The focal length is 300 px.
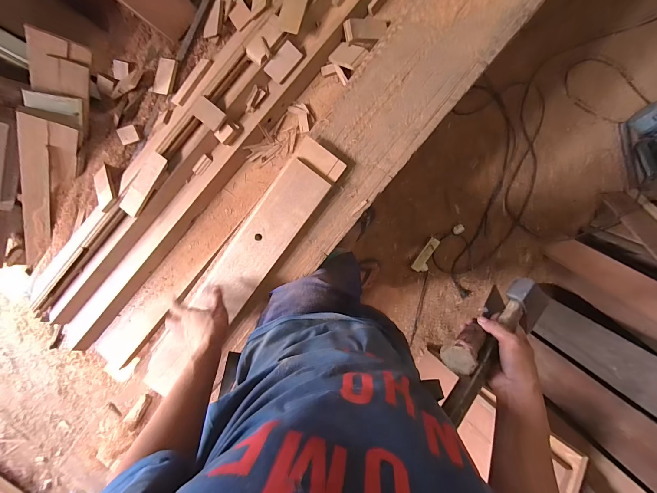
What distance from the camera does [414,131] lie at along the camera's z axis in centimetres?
61.6

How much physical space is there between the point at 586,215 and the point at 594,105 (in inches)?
16.82

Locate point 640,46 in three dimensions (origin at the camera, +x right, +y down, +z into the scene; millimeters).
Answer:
(1164, -745, 1133)

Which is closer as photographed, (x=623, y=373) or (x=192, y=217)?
(x=192, y=217)

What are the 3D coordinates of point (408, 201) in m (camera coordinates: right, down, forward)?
(0.344, -0.195, 1.304)

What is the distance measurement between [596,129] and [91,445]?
6.570ft

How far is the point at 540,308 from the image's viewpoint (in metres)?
0.574

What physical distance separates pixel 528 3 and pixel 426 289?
101.5cm

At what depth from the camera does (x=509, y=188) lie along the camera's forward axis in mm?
1244

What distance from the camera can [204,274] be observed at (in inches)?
28.73

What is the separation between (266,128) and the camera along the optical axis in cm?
69.1

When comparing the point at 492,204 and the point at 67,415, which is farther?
the point at 67,415

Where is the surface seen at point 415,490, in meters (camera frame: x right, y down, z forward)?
(0.065, 0.183, 0.228)

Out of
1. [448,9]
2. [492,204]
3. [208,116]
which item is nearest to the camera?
[448,9]

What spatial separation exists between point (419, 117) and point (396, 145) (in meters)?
0.069

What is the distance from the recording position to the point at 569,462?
78.1 centimetres

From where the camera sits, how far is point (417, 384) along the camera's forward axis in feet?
1.330

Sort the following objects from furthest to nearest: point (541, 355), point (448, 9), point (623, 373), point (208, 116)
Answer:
1. point (541, 355)
2. point (623, 373)
3. point (208, 116)
4. point (448, 9)

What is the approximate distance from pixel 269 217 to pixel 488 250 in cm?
102.8

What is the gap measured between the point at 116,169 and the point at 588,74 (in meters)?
1.639

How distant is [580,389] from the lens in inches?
38.32

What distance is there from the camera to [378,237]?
1.333 meters

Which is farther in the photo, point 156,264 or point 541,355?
point 541,355
